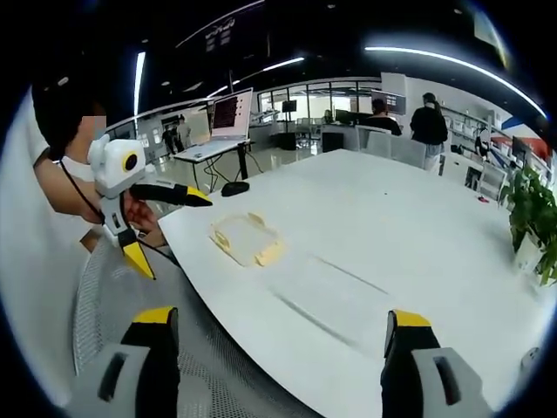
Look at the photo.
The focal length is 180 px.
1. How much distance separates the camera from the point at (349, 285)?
0.26 m.
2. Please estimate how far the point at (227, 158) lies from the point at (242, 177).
3.51 m.
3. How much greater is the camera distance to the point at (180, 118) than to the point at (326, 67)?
0.69 m.
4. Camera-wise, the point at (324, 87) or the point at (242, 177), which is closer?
The point at (242, 177).
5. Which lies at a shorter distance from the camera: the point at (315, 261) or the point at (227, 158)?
The point at (315, 261).
